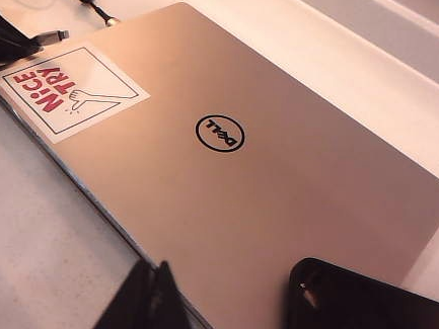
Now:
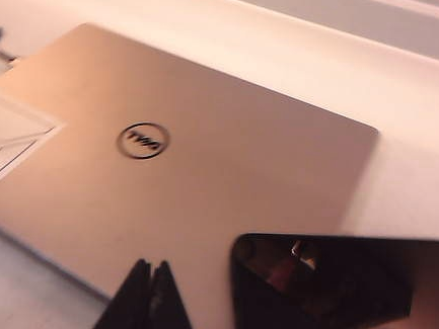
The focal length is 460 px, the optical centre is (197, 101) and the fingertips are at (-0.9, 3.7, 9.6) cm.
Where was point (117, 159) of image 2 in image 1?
[192, 143]
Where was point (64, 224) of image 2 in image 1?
[132, 190]
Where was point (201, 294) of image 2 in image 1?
[252, 303]
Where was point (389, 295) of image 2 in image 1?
out of view
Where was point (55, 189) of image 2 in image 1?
[129, 155]
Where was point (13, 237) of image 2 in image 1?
[83, 187]
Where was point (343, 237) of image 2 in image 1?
[401, 290]
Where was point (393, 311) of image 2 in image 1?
out of view
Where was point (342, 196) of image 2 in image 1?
[410, 250]
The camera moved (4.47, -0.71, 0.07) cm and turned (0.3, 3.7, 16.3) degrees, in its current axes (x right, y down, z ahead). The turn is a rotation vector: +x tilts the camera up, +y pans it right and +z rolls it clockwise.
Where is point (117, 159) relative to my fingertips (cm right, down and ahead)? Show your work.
In image 1: (192, 143)
Lens distortion: small
Corrected for the turn = (192, 143) rotated by (-0.3, -3.7, -16.3) degrees = (175, 149)
Parallax in x = 175 - 117 = 58 px
Pixels from centre = 175 - 197 = -22 px
Depth = (focal length * move right - pixels from centre * move ahead) / parallax = (460 * 4.47 - (-22) * 0.07) / 58 = (2056.2 - (-1.54)) / 58 = 2057.74 / 58 = 35.5 cm
Right of the camera = (x - centre x) * depth / focal length = (117 - 197) * 35.5 / 460 = -6.2 cm
Down from the camera = (y - centre y) * depth / focal length = (159 - 101) * 35.5 / 460 = 4.5 cm
Offset = (right, down, depth) - fingertips = (-6.2, 4.5, 35.5) - (-0.9, 3.7, 9.6) = (-5.3, 0.8, 25.9) cm
Would the fingertips close on that exact spot? no
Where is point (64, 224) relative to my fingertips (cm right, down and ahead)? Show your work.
In image 1: (132, 190)
Lens distortion: small
Corrected for the turn = (132, 190) rotated by (-0.3, -3.7, -16.3) degrees = (130, 212)
Parallax in x = 130 - 64 = 66 px
Pixels from centre = 130 - 197 = -67 px
Depth = (focal length * move right - pixels from centre * move ahead) / parallax = (460 * 4.47 - (-67) * 0.07) / 66 = (2056.2 - (-4.69)) / 66 = 2060.89 / 66 = 31.2 cm
Right of the camera = (x - centre x) * depth / focal length = (64 - 197) * 31.2 / 460 = -9.0 cm
Down from the camera = (y - centre y) * depth / focal length = (224 - 101) * 31.2 / 460 = 8.3 cm
Offset = (right, down, depth) - fingertips = (-9.0, 8.3, 31.2) - (-0.9, 3.7, 9.6) = (-8.1, 4.6, 21.6) cm
Would the fingertips close on that exact spot? no
